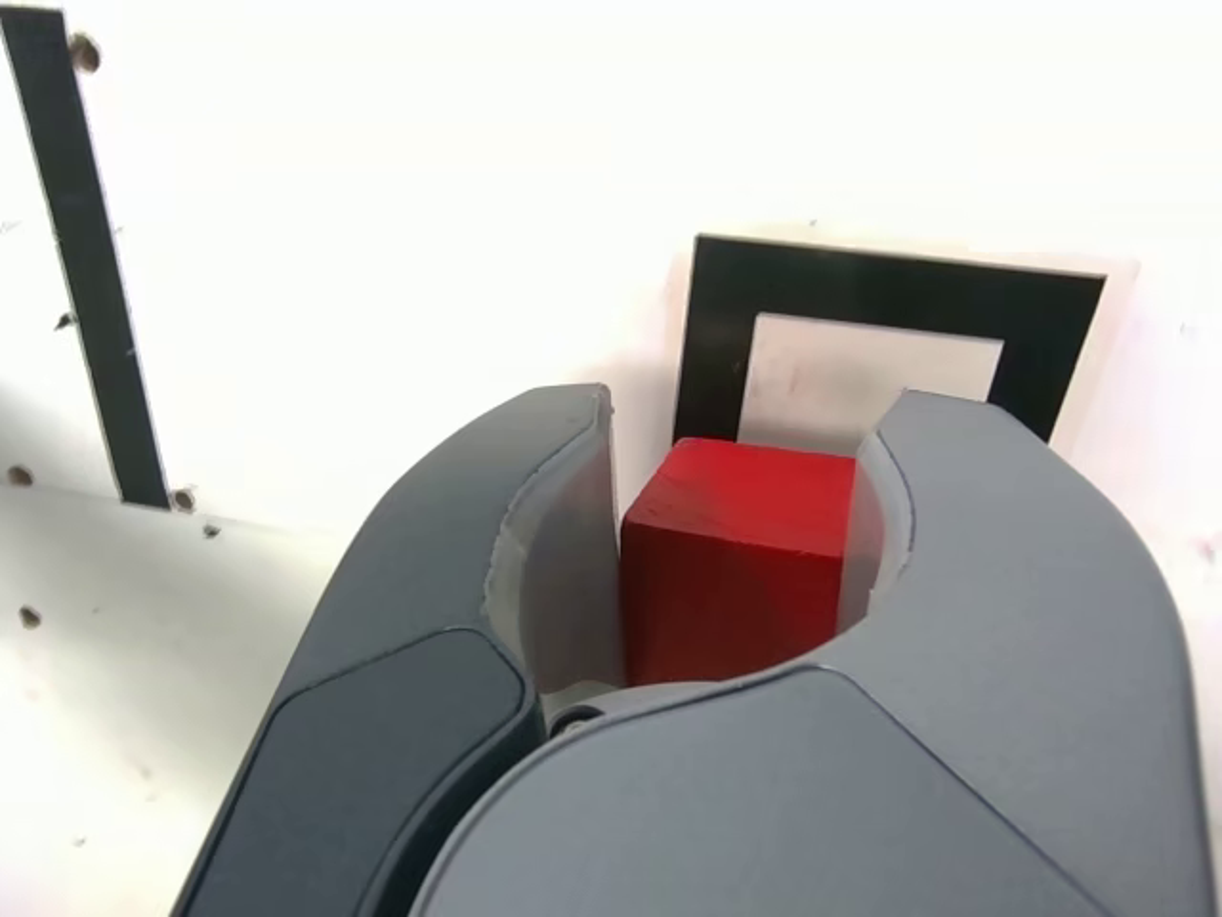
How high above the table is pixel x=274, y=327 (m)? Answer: Its height is 0.000 m.
